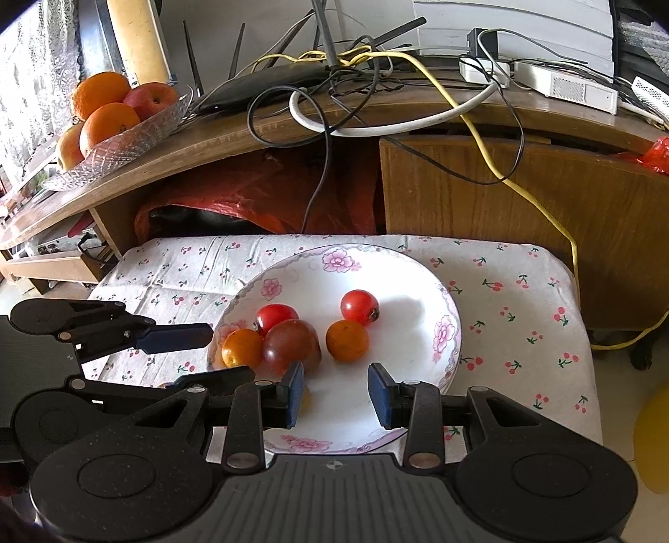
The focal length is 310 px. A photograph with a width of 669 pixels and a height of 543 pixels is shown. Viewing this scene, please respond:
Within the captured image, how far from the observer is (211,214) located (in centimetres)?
41.0

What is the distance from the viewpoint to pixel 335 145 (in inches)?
16.94

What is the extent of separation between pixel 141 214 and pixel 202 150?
21.6cm

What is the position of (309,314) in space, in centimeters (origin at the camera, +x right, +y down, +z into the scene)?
(-2.3, 1.7, 26.1)

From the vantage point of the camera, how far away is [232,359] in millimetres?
207

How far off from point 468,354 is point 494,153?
0.165 metres

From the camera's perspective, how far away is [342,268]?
0.275 metres

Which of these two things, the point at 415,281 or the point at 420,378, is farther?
the point at 415,281

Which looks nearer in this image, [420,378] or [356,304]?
[420,378]

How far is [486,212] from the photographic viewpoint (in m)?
0.262

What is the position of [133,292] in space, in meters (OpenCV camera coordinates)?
(-0.260, -0.003, 0.337)

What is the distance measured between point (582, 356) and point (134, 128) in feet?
1.517

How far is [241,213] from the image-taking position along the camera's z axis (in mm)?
347

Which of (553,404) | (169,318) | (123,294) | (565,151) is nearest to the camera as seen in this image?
(553,404)

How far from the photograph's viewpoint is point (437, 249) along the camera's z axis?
278 millimetres

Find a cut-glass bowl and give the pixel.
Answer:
(138, 138)

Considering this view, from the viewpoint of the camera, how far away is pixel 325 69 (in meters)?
0.311

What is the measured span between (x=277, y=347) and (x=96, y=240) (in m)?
0.413

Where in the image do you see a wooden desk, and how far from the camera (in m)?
(224, 136), 0.246 m
